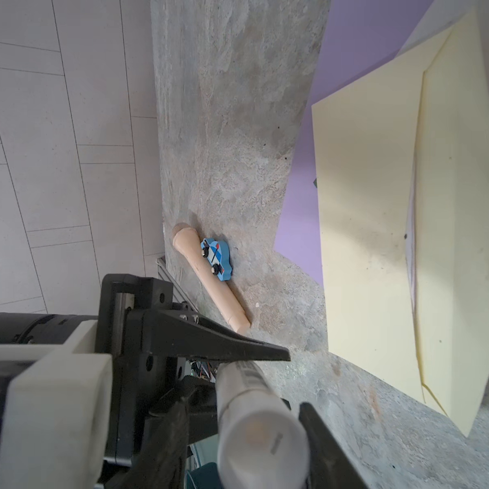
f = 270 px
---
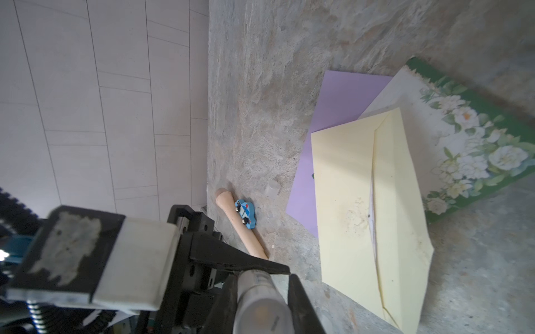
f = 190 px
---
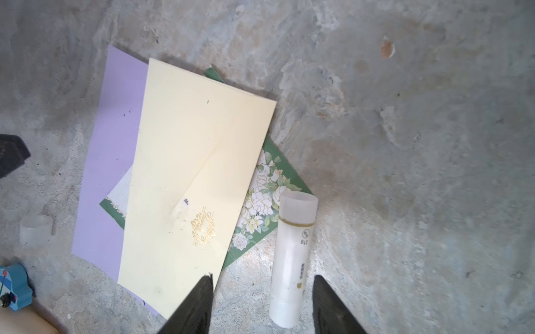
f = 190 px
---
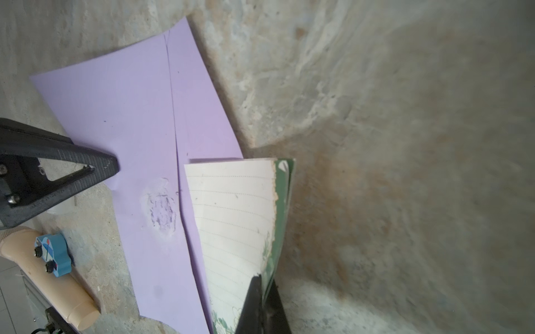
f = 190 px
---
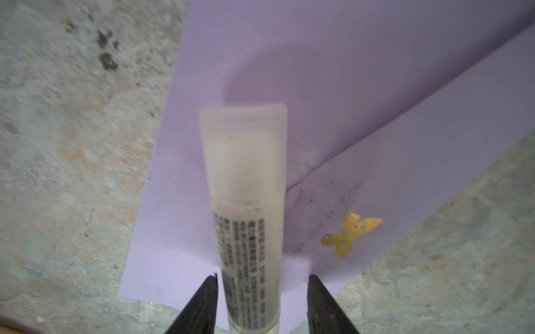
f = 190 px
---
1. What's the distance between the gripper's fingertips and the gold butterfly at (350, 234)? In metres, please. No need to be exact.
0.05
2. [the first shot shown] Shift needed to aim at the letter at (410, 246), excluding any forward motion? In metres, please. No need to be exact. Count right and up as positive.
[0.12, 0.01]
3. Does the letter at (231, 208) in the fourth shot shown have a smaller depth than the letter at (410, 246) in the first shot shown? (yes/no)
yes
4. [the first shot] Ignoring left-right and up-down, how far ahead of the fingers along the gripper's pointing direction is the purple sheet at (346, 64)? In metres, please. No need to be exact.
0.19
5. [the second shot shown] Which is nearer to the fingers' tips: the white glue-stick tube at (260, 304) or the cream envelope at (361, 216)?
white glue-stick tube
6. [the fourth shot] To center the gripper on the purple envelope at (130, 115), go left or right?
left
